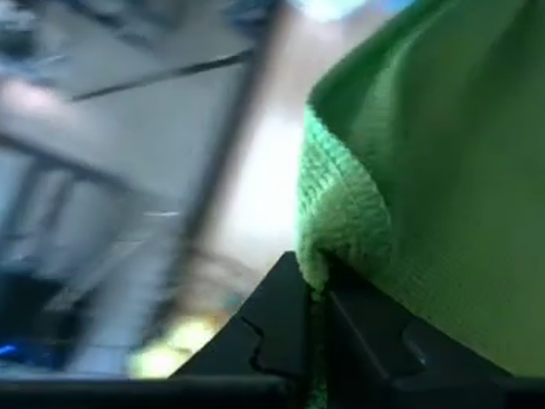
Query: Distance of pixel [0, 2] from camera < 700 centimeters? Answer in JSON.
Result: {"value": true}
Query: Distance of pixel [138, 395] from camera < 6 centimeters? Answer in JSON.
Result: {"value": true}
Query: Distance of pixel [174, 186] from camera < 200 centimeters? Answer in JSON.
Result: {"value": false}
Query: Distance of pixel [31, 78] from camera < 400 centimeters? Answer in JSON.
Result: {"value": true}
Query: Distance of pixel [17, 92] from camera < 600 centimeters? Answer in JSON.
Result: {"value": true}
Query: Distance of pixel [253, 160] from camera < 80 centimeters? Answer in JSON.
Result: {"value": true}
